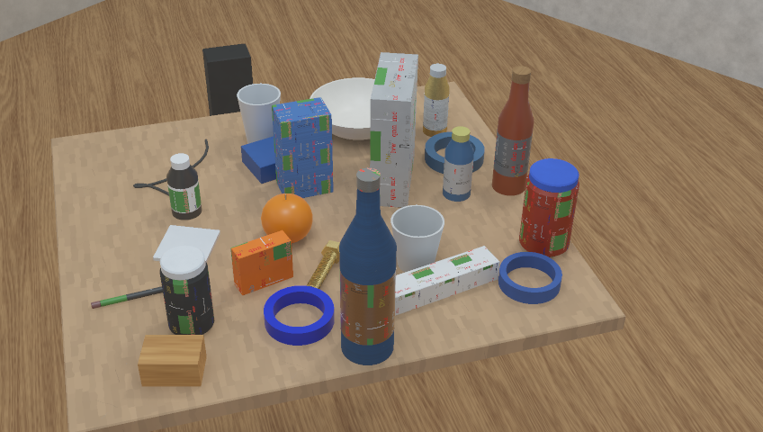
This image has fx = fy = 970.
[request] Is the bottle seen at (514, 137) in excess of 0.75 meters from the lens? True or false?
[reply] true
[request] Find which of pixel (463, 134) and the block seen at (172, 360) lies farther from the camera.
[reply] Pixel (463, 134) is further.
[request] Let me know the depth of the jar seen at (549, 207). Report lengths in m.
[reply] Approximately 1.49 meters.
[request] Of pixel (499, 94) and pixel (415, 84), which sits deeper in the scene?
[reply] Pixel (499, 94) lies farther out.
